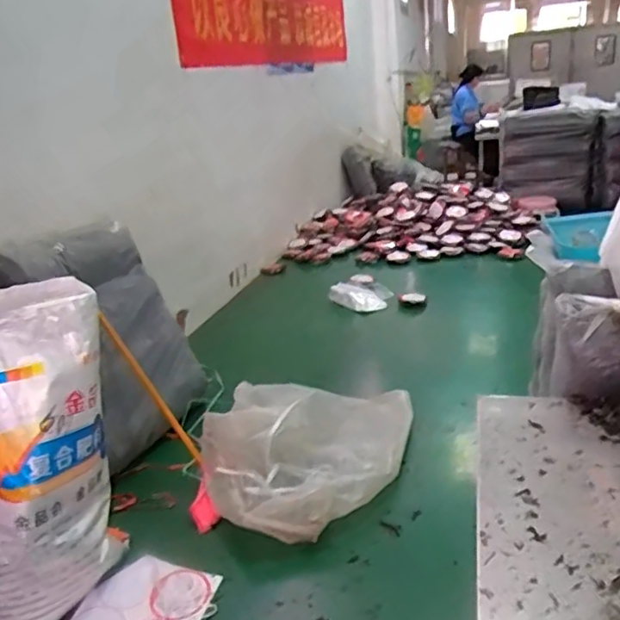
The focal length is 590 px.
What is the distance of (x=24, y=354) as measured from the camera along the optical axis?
4.512 ft

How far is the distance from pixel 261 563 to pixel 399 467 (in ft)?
1.674

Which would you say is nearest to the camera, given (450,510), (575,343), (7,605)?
(575,343)

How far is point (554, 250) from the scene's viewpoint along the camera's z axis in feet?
4.577

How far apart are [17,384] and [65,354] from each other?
0.407 ft

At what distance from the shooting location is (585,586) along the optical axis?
68.5 centimetres

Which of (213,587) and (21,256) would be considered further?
(21,256)

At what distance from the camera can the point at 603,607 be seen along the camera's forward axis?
65.8 cm

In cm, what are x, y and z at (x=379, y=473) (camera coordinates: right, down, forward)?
(20.8, 49.1, 178.7)

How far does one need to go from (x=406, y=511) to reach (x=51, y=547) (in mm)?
935

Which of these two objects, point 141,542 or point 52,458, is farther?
point 141,542

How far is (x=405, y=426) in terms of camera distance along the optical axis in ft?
6.701

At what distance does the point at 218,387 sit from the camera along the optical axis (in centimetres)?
272.9

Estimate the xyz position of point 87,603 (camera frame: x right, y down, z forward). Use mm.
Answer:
(-581, 765, 1550)

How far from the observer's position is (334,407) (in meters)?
2.055

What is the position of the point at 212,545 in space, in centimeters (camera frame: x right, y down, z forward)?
(-28.2, 67.9, 171.4)

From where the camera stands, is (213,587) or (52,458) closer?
(52,458)

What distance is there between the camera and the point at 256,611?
1486mm

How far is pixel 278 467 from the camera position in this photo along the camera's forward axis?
1.742 m

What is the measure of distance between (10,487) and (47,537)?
15.6 cm

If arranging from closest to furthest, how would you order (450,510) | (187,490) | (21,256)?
(450,510) → (187,490) → (21,256)

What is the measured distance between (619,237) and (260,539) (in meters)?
1.240

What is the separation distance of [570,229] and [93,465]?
1.333m
